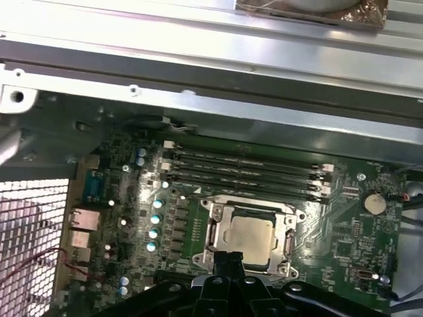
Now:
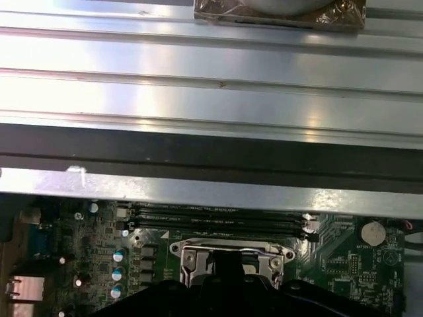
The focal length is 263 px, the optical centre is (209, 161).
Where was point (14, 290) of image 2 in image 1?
[75, 220]
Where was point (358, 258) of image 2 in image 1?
[360, 224]
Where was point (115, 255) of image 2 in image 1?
[154, 203]
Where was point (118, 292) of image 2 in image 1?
[155, 234]
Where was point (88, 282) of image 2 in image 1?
[130, 224]
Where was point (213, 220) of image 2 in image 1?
[239, 181]
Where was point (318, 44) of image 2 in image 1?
[341, 40]
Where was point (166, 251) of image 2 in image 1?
[197, 204]
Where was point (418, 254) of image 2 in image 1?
[412, 228]
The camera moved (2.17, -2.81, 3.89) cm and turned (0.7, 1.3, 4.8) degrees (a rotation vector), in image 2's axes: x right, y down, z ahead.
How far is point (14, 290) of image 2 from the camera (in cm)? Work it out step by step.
Same point in image 1: (75, 220)
Lens distortion: small
With the camera's turn undone = (75, 220) rotated by (-0.7, -1.3, -4.8) degrees = (73, 236)
Shift in x = 73 - 14 = 59 px
Pixels from centre = 73 - 209 = -136 px
Depth = (focal length × move right - pixels from centre × move ahead) / shift = (263 × 2.17 - (-136) × 3.89) / 59 = (570.71 - (-529.04)) / 59 = 1099.75 / 59 = 18.6 cm
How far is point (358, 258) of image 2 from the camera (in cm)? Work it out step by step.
Same point in image 1: (360, 224)
Lens distortion: small
With the camera's turn undone = (360, 224) rotated by (-0.7, -1.3, -4.8) degrees = (357, 214)
Shift in y = 214 - 258 = -44 px
Pixels from centre = 214 - 161 = 53 px
Depth = (focal length × move down - pixels from centre × move ahead) / shift = (263 × (-2.81) - 53 × 3.89) / (-44) = (-739.03 - 206.17) / (-44) = -945.2 / (-44) = 21.5 cm
